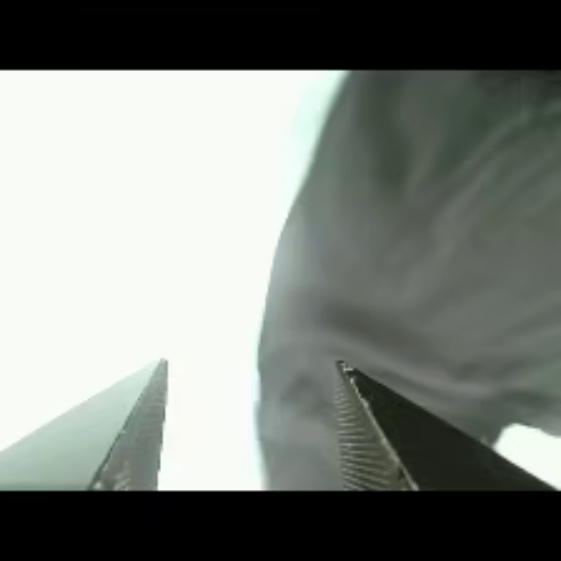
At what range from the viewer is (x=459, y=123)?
217 mm

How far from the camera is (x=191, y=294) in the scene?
0.23m

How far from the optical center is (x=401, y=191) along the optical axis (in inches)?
9.11

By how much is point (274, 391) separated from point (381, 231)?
100 millimetres

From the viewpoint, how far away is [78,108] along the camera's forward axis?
166 mm

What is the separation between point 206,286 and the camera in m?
0.23

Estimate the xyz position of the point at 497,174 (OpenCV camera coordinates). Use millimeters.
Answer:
(95, -47, 243)

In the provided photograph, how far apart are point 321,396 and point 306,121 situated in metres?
0.16

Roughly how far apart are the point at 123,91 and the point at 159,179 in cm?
3.1

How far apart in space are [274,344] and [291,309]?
2.2 cm

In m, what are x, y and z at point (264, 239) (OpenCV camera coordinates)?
(0.001, -0.019, 0.224)

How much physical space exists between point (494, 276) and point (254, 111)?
0.537 feet

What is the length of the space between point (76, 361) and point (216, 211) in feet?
0.28

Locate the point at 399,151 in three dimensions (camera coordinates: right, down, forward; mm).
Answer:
(50, -50, 217)

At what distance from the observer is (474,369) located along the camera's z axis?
0.35 m

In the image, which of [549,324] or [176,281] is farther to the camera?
[549,324]

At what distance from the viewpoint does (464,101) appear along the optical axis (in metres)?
0.21

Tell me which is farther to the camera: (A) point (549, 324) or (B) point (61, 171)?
(A) point (549, 324)

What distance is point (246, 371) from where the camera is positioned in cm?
27.7

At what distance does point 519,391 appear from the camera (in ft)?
1.26
